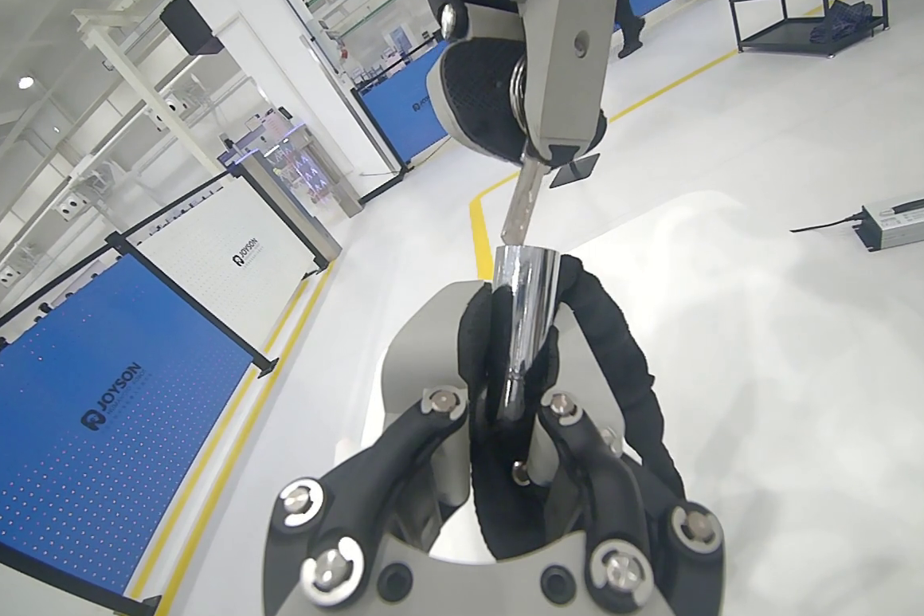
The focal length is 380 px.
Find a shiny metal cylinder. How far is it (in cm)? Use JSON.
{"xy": [524, 283], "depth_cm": 11.0}
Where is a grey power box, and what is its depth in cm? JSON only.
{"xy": [896, 221], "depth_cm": 96.3}
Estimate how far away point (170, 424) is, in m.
1.915
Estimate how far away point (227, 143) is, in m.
4.500
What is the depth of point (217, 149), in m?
4.883
